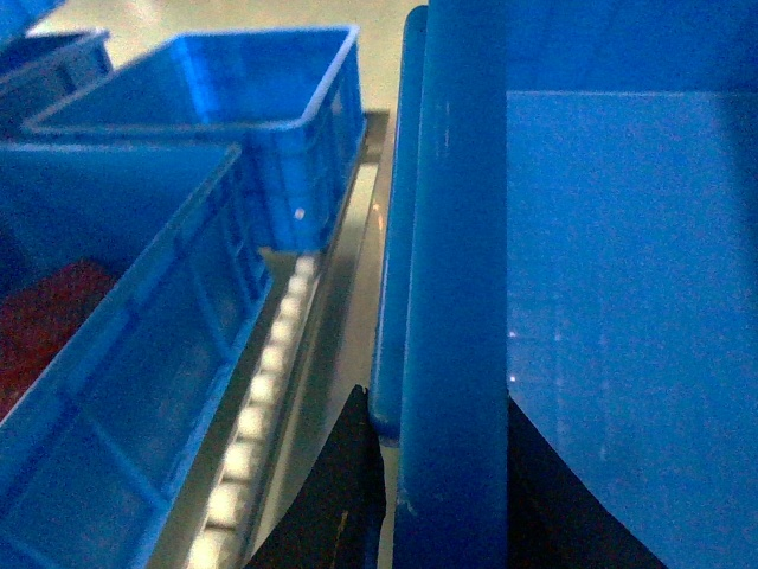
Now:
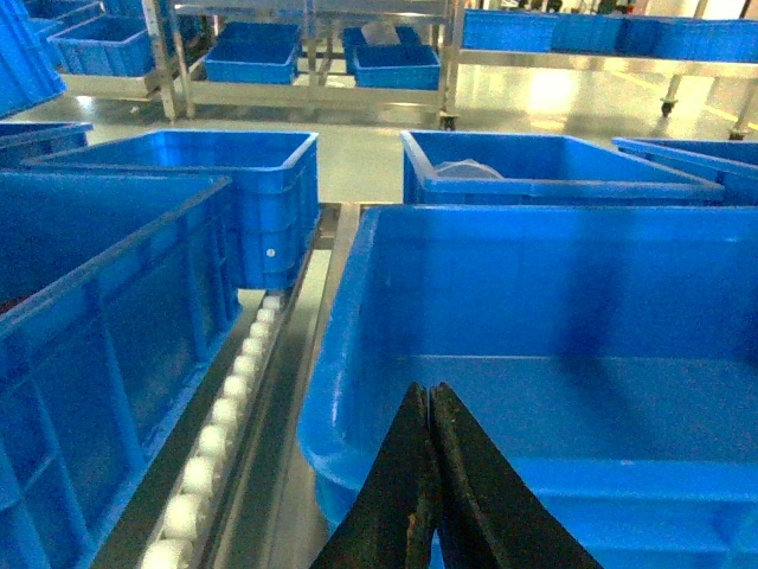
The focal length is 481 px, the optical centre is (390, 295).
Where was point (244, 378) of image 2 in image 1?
[271, 377]
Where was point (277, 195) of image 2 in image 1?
[299, 154]
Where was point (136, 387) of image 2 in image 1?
[148, 436]
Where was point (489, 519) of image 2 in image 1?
on the gripper
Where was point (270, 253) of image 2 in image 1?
[299, 214]
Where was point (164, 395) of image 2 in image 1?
[184, 418]
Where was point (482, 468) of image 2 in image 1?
on the gripper
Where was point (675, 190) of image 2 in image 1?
out of view
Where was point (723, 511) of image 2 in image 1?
out of view
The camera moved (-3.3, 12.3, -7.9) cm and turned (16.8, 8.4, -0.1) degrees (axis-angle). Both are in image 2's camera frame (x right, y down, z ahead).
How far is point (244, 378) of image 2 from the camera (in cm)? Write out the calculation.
Match in image 1: (271, 377)
Lens distortion: small
Corrected for the turn = (271, 377) rotated by (-16.8, -8.4, 0.1) degrees = (175, 544)
Parallax in y = 544 - 378 = 166 px
Pixels from centre = 544 - 295 = 249 px
Depth = (focal length * move down - pixels from centre * move ahead) / parallax = (481 * 12.3 - 249 * (-7.9)) / 166 = (5916.3 - (-1967.1)) / 166 = 7883.4 / 166 = 47.5 cm
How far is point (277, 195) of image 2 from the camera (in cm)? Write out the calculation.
Match in image 1: (299, 154)
Lens distortion: small
Corrected for the turn = (299, 154) rotated by (-16.8, -8.4, 0.1) degrees = (228, 296)
Parallax in y = 296 - 195 = 101 px
Pixels from centre = 296 - 295 = 1 px
Depth = (focal length * move down - pixels from centre * move ahead) / parallax = (481 * 12.3 - 1 * (-7.9)) / 101 = (5916.3 - (-7.9)) / 101 = 5924.2 / 101 = 58.7 cm
